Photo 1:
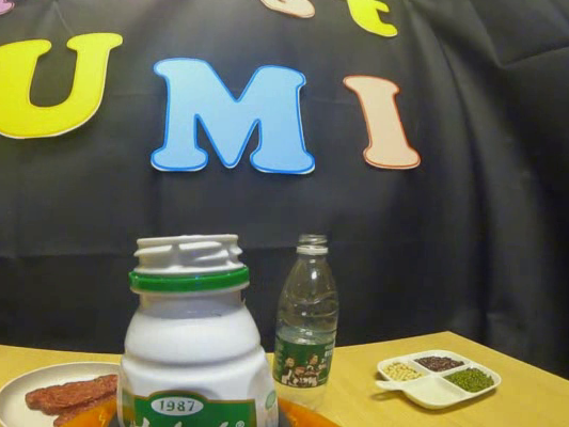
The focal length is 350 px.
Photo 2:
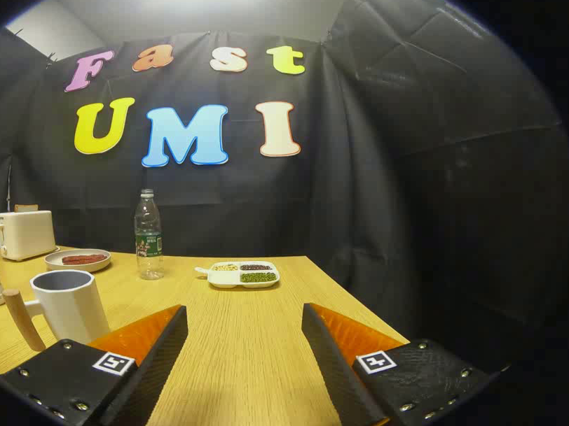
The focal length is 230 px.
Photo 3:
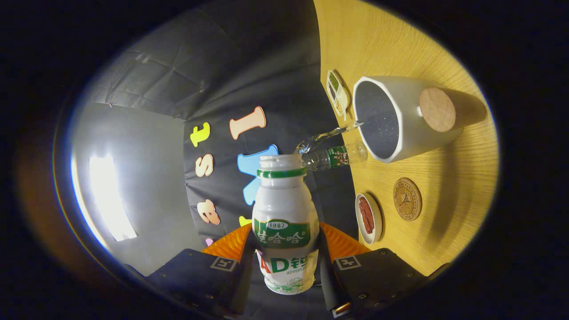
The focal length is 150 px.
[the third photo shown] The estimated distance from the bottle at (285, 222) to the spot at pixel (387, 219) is 34.9 cm.
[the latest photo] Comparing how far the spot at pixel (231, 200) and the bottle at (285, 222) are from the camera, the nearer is the bottle at (285, 222).
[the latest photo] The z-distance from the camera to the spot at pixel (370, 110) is 12.8 cm.
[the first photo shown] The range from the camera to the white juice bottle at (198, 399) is 8.1 cm.
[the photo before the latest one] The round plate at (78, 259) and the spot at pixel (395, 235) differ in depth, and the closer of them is the round plate at (78, 259).
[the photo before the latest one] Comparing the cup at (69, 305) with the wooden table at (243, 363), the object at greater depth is the wooden table.
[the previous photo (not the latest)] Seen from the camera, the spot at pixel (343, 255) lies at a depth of 85.4 cm.
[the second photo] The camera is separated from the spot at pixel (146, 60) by 75.4 cm.
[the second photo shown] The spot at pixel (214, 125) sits 84.2 cm from the camera.
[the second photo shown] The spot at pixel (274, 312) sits 33.4 cm from the camera.
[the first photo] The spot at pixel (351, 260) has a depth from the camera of 77.9 cm.
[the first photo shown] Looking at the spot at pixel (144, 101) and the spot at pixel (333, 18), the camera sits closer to the spot at pixel (144, 101).
